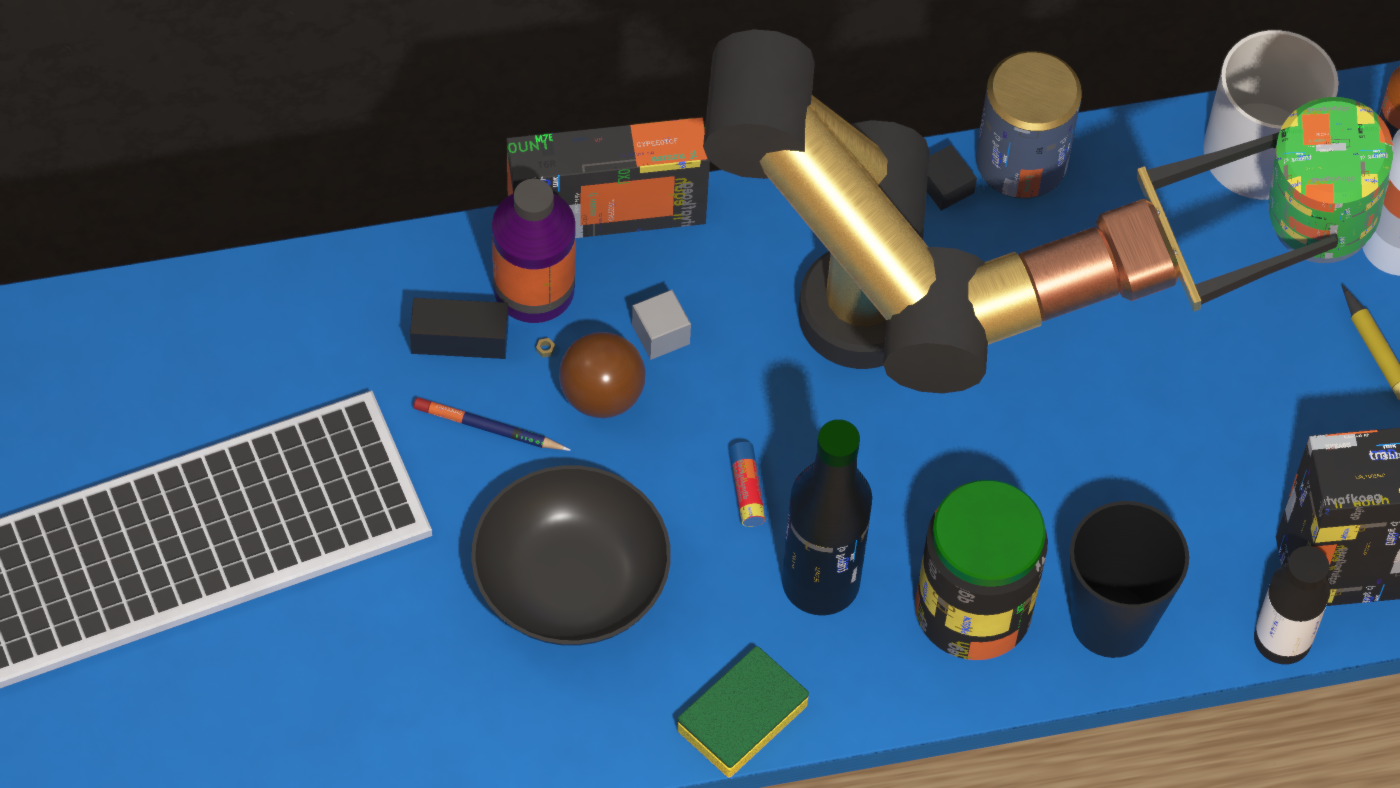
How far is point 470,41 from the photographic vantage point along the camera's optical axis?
379.2 centimetres

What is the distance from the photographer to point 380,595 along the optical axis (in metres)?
3.235

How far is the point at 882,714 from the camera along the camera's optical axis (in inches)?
126.01

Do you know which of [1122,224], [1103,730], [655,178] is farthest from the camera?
[1103,730]

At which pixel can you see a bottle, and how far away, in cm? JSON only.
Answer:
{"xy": [534, 253], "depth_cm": 326.4}

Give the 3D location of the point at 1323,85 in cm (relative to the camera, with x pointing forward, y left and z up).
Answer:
(339.0, -49.5, 24.5)

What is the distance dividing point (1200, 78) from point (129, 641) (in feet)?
4.500

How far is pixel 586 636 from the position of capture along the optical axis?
3.205 metres

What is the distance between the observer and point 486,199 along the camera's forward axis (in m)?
4.034

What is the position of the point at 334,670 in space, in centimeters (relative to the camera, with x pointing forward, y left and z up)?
(320.4, 27.4, -20.7)

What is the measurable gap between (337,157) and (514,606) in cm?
81.3

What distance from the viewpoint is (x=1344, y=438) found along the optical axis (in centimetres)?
313.4

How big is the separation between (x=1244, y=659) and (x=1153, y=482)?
16.2 centimetres

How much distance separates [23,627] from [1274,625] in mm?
935

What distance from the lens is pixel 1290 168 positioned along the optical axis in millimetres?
3074

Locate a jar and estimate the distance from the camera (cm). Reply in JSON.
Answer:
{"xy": [1330, 176], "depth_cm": 306.9}

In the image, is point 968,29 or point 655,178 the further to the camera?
point 968,29

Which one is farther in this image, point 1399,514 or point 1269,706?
point 1269,706

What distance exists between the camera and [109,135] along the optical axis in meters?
3.805
